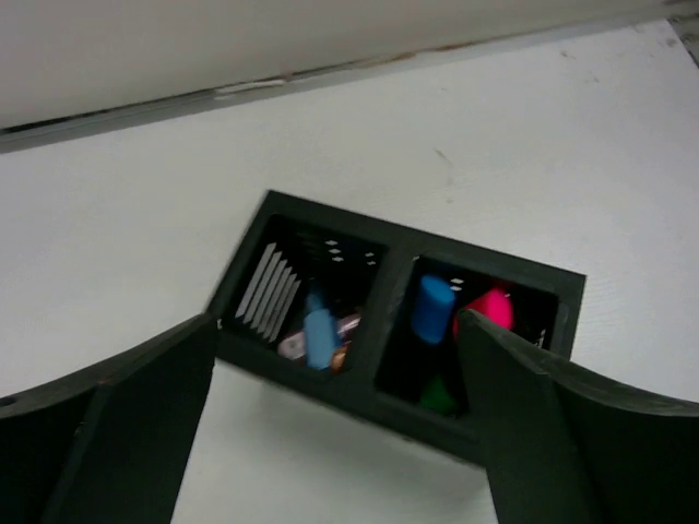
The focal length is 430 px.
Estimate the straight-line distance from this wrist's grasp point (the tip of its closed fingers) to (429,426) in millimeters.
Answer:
82

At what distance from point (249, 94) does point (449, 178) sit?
9.86 inches

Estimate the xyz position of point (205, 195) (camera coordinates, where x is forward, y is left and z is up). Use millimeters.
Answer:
(434, 147, 70)

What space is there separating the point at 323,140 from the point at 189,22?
180 mm

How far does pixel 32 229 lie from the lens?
448 millimetres

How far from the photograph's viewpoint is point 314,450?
12.72 inches

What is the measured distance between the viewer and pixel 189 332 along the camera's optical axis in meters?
0.125

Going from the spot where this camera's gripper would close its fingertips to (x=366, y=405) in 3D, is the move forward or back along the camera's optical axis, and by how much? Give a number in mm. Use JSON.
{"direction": "forward", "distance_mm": 56}

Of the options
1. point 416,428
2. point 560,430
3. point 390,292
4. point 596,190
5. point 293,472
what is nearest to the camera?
point 560,430

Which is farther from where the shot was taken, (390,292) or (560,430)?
(390,292)

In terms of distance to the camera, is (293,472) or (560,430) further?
(293,472)

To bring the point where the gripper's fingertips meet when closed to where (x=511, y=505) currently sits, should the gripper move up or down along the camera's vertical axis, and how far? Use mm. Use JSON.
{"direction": "down", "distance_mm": 38}

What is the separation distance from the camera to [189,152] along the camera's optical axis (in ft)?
1.512

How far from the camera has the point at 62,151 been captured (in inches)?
19.26

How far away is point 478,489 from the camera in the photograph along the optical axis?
0.298m

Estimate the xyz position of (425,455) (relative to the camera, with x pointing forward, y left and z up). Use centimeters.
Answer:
(31.1, -5.3, -13.8)

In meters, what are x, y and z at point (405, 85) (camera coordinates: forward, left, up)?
(0.455, -0.057, 0.190)

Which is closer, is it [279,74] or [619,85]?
[619,85]

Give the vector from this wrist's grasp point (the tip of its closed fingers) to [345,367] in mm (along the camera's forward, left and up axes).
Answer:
(66, -2, -32)

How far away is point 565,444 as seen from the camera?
7.6 centimetres

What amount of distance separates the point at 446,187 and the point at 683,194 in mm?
198

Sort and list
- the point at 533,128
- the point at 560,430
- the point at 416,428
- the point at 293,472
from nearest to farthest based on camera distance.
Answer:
the point at 560,430
the point at 416,428
the point at 293,472
the point at 533,128

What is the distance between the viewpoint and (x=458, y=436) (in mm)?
191

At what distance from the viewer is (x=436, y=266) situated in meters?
0.238

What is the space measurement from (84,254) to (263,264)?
10.46 inches

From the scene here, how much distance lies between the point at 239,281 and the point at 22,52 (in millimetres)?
410

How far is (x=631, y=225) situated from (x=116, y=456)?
0.399m
